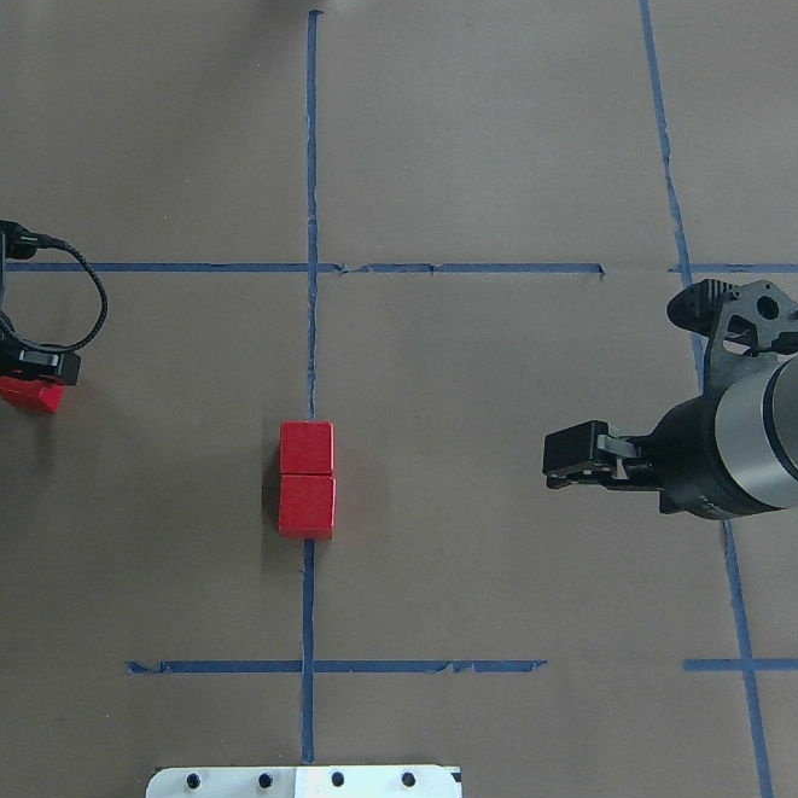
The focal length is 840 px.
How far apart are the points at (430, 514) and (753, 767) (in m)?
0.349
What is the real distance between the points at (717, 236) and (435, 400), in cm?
36.6
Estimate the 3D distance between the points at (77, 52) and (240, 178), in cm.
26.2
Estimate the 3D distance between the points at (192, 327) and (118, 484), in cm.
17.6
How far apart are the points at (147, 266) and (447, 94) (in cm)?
39.8
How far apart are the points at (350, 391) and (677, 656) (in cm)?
38.7
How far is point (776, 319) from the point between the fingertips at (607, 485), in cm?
18.5
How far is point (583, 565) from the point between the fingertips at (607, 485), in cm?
18.9
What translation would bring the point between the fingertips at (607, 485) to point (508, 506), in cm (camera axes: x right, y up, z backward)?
-3.6, -4.5, -18.1
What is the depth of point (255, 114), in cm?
96.9
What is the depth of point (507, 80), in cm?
98.5
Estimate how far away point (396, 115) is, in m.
0.973
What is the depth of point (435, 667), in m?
0.757
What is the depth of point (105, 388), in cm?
85.3
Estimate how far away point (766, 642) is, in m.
0.765
